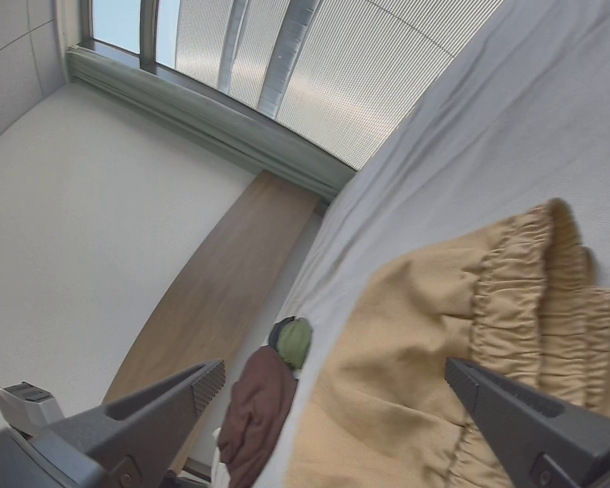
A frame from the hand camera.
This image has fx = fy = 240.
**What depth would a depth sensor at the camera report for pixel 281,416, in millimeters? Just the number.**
381

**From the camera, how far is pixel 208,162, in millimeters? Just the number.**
1404

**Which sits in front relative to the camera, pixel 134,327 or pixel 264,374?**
pixel 264,374

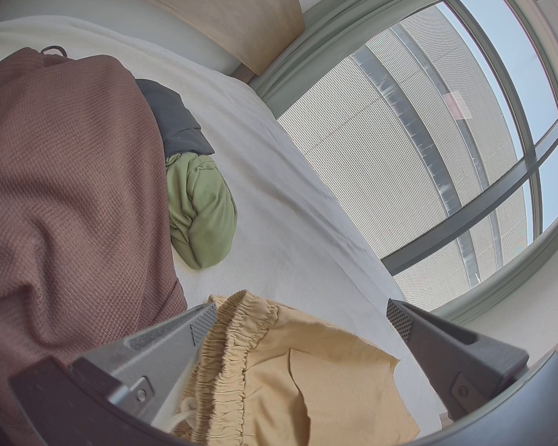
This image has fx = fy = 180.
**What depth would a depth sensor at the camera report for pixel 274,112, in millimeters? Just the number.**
951

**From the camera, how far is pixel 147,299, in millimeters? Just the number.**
114

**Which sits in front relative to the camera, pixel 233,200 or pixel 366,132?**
pixel 233,200

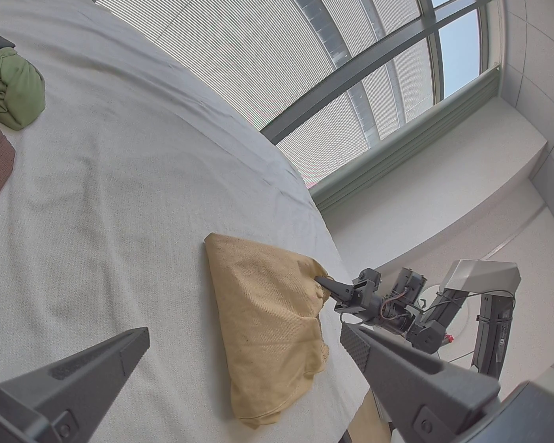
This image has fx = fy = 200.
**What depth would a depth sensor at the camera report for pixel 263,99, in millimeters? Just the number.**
1277

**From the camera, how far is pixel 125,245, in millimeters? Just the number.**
183

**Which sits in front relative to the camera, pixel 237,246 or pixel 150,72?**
pixel 237,246

